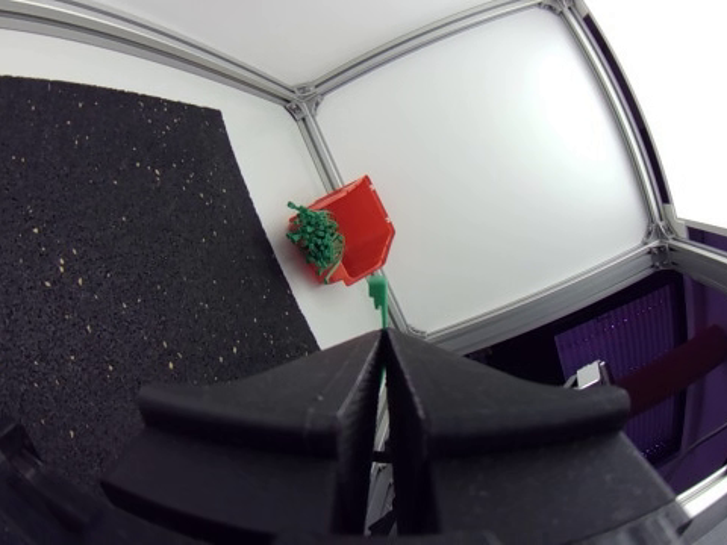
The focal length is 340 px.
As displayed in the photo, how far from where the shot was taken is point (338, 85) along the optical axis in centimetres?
77.0

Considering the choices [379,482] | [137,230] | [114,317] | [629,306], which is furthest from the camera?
[629,306]

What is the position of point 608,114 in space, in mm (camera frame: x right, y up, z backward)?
(603, 382, -623)

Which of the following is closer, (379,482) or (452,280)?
(379,482)

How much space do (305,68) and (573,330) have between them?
2.621 metres

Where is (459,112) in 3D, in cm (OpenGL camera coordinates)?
(22.6, 37.7, -72.8)

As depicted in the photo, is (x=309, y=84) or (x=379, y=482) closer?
(x=379, y=482)

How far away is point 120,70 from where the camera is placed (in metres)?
0.296

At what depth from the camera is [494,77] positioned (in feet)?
2.234

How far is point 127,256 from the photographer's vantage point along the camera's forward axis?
0.263m

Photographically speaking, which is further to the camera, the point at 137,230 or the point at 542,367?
the point at 542,367

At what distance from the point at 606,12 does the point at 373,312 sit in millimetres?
904

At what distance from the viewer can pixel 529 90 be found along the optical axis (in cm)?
66.6

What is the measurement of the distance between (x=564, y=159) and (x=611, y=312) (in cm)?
219.7

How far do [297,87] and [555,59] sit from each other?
2.135ft

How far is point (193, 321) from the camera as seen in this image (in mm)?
315

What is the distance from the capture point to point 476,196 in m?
0.770

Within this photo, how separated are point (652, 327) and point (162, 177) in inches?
128.50

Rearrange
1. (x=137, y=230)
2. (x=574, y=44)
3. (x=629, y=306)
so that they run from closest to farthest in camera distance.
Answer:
(x=137, y=230) → (x=574, y=44) → (x=629, y=306)

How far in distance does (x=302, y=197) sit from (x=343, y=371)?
651 mm

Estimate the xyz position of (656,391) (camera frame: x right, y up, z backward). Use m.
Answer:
(2.198, -0.972, -1.789)

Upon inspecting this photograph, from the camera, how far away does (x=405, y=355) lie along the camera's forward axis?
7.9 cm

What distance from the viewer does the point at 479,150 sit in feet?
2.427
